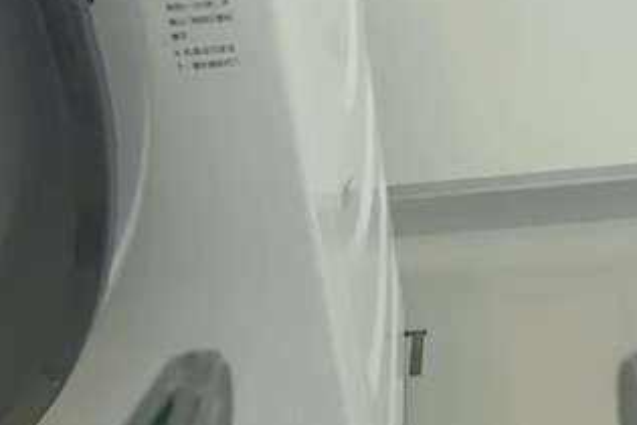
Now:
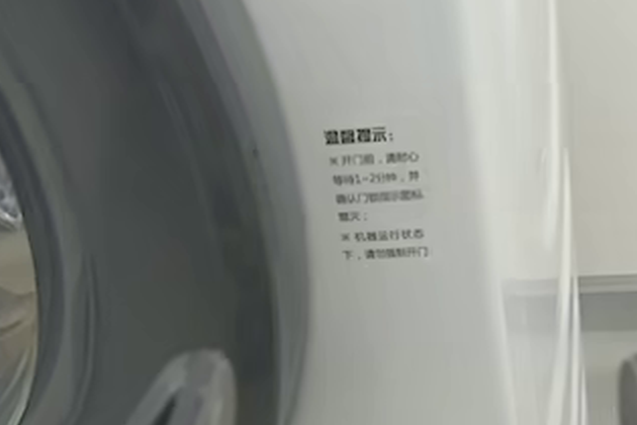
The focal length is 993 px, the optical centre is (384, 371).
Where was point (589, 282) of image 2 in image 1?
[401, 184]
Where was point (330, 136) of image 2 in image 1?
out of view
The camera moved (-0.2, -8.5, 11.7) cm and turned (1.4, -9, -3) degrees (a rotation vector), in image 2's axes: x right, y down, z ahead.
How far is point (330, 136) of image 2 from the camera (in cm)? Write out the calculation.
Match in image 1: out of view, so can't triangulate
Depth by eye ≈ 30.1 cm
